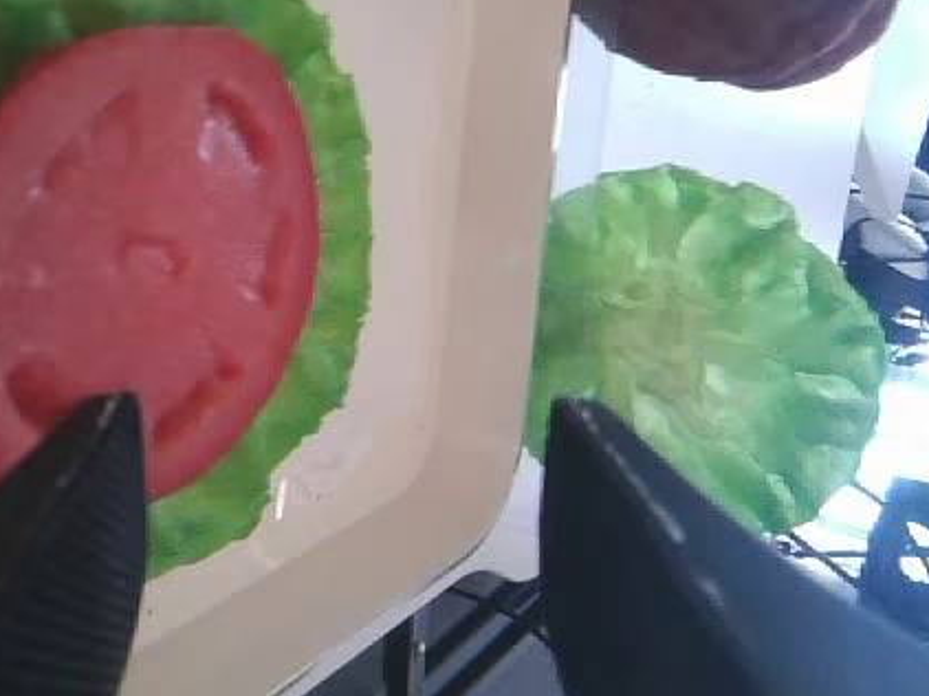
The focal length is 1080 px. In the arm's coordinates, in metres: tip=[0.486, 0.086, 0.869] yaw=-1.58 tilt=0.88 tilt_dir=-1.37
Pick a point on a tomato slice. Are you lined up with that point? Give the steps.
Tomato slice: at (117, 252)
Where the gripper would land, going straight down: (36, 331)
Gap right in the image ≈ 0.016 m
Gap up in the image ≈ 0.008 m
Image right, in the arm's axes = (cos(yaw), sin(yaw)) = (cos(-1.58), sin(-1.58)) = (-0.009, -1.000)
Image up, in the arm's axes = (-sin(yaw), cos(yaw)) = (1.000, -0.009)
Move = gap right * image right + gap up * image up = 0.016 * (-0.009, -1.000) + 0.008 * (1.000, -0.009) = (0.008, -0.016) m
Target = tip + move = (0.486, 0.086) + (0.008, -0.016) = (0.494, 0.070) m
Length of the move = sqrt(0.008^2 + (-0.016)^2) = 0.018 m
Lined up (within 0.02 m)? 0.018 < 0.02, so yes
